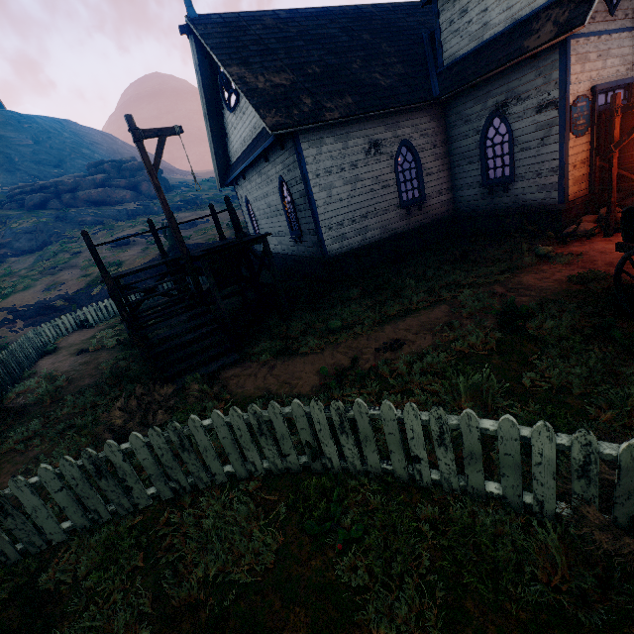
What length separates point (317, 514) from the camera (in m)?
3.24

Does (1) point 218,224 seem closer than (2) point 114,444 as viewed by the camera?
No

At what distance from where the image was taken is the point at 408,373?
201 inches

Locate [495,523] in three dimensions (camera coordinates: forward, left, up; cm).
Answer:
(273, -154, -178)

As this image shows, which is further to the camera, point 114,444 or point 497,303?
point 497,303

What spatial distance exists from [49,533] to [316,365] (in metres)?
4.28

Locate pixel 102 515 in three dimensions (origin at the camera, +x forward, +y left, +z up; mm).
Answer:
(3846, 2602, -2410)

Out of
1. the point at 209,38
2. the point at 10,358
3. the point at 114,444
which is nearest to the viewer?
the point at 114,444

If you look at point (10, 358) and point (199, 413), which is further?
point (10, 358)

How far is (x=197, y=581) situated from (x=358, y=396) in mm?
2833

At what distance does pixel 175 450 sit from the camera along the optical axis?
15.8ft

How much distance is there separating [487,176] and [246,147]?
984 cm

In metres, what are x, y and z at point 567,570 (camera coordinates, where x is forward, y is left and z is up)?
(2.32, -1.83, -1.85)

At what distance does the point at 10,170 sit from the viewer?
4716cm

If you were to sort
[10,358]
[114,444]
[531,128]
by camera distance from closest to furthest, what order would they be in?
[114,444] < [531,128] < [10,358]

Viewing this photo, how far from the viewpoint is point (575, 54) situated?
320 inches

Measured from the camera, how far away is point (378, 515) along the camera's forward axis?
2.95 m

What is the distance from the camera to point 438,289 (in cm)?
820

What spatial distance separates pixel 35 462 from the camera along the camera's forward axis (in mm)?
5613

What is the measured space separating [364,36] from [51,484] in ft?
54.4

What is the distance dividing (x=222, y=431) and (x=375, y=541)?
6.47 feet

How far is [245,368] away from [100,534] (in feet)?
11.5

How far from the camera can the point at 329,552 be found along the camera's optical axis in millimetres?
2891
